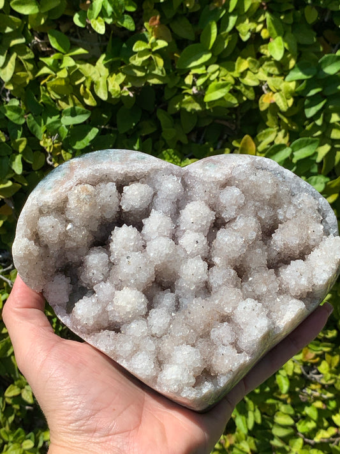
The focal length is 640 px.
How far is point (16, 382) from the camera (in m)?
0.479
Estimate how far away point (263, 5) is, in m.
0.421
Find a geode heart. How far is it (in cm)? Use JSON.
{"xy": [178, 262], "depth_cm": 36.5}
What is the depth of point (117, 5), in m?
0.391
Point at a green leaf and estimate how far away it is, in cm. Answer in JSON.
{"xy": [193, 56], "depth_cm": 41.9}
